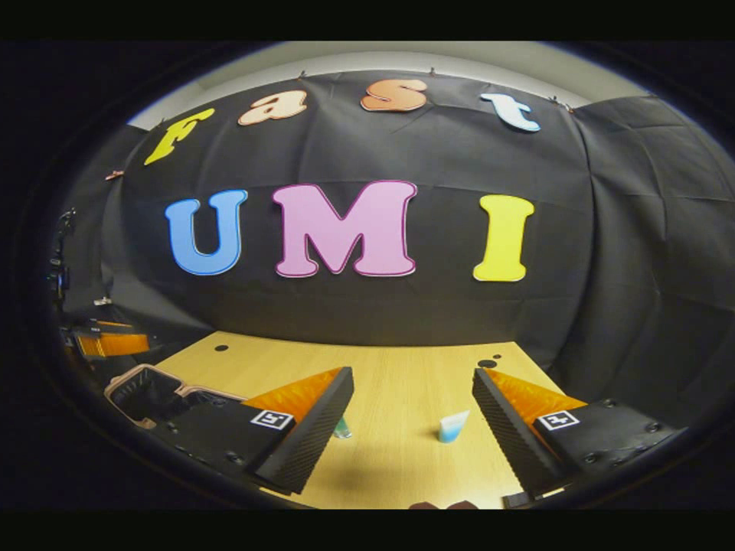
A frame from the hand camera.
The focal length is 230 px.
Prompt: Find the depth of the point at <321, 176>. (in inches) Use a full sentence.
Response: The image puts the point at <321, 176> at a depth of 21.8 in.

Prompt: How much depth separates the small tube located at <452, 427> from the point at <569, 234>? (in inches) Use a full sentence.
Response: The point at <569, 234> is more remote from the camera than the small tube located at <452, 427> by 9.3 in.

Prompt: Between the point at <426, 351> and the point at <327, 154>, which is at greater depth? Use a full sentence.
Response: As for the point at <426, 351> and the point at <327, 154>, the farther away is the point at <426, 351>.

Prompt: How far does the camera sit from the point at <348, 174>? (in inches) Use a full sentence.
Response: From where the picture was taken, the point at <348, 174> is about 21.5 in away.

